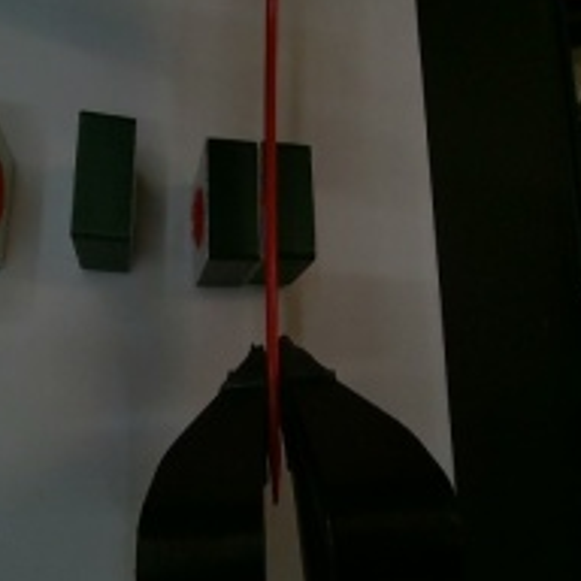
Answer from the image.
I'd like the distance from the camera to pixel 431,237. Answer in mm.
217 millimeters.
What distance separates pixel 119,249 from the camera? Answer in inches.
6.0 inches.
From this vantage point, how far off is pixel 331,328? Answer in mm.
197 millimeters.
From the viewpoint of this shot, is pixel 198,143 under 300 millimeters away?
Yes.
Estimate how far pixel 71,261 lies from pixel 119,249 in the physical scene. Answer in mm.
34 millimeters.
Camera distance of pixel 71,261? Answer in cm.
17.4 centimeters.
